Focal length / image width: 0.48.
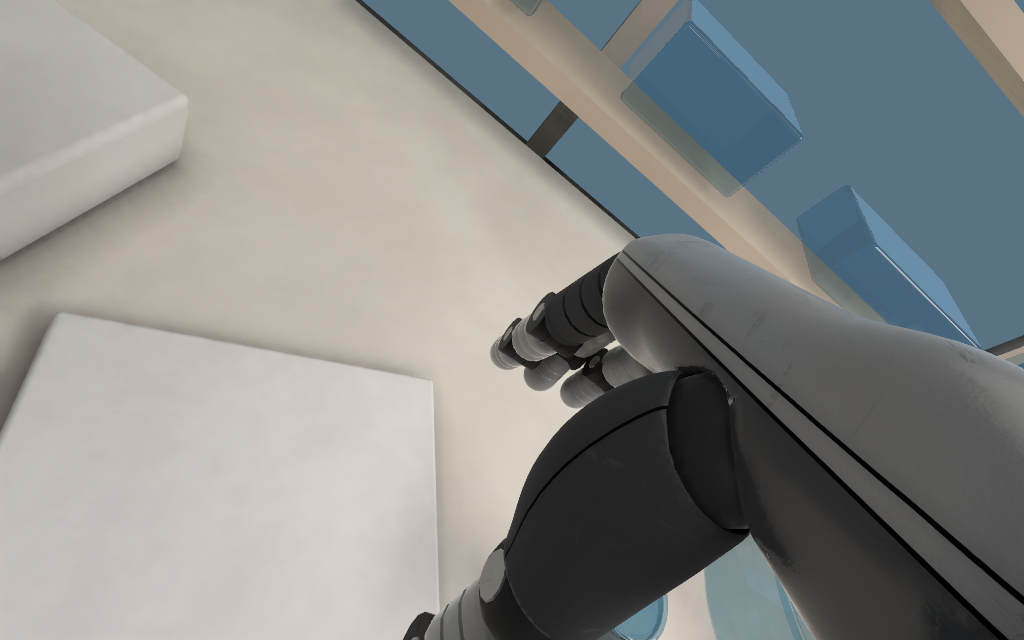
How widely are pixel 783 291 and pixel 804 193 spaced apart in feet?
3.81

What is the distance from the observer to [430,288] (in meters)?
0.61

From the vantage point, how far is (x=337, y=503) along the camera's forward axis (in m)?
0.40

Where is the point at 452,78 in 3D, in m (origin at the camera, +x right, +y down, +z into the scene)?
(-0.132, -0.536, 1.118)

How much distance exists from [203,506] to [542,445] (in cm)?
34.2

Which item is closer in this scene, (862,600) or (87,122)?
(862,600)

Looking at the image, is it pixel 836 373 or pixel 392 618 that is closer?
pixel 836 373

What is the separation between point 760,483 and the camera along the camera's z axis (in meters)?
0.08

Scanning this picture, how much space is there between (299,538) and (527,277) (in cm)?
45.6

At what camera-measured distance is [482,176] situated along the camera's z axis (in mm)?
792

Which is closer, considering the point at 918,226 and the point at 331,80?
the point at 331,80

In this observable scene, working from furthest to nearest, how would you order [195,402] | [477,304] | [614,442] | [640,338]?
[477,304]
[195,402]
[640,338]
[614,442]

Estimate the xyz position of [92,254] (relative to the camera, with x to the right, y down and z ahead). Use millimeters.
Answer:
(-342, -53, 410)

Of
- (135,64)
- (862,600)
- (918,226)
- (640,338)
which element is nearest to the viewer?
(862,600)

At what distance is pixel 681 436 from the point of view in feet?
0.32

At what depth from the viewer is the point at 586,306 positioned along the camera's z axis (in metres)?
0.19

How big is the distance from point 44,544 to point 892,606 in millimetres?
408

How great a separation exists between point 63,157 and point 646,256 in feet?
1.40

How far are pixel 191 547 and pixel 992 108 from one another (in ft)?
4.34

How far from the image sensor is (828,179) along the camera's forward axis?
105.1 cm

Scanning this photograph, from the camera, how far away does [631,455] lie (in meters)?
0.10

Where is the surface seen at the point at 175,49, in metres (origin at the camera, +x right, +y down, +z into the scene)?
(-0.379, -0.304, 0.567)

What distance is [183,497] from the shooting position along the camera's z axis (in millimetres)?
345
